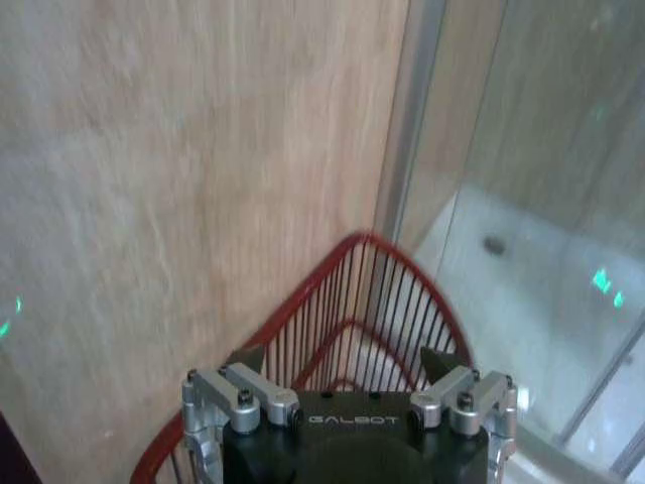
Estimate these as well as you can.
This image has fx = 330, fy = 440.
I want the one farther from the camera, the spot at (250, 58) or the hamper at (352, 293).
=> the hamper at (352, 293)
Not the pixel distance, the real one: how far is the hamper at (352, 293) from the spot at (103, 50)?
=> about 44.6 cm
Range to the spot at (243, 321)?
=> about 36.5 cm
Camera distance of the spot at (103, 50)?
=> about 17.6 cm
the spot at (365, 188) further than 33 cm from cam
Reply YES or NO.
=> YES
